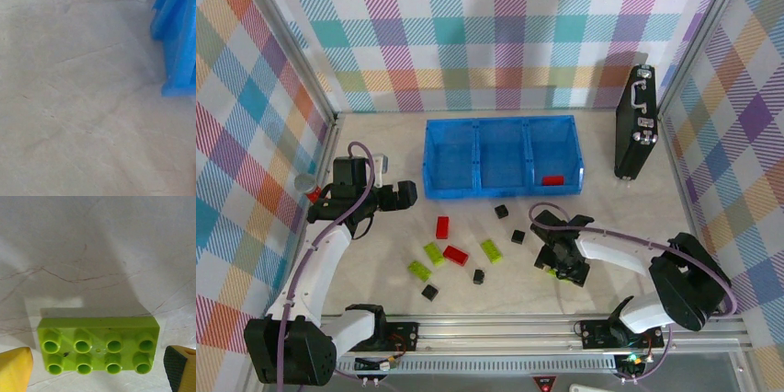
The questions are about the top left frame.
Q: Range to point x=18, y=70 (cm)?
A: roughly 28.2 centimeters
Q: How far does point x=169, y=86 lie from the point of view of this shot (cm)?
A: roughly 24.1 centimeters
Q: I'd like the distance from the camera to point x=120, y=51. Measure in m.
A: roughly 0.292 meters
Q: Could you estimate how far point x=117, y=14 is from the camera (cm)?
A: roughly 30.0 centimeters
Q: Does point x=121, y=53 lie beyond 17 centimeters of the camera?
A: yes
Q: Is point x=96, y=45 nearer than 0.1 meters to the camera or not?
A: no
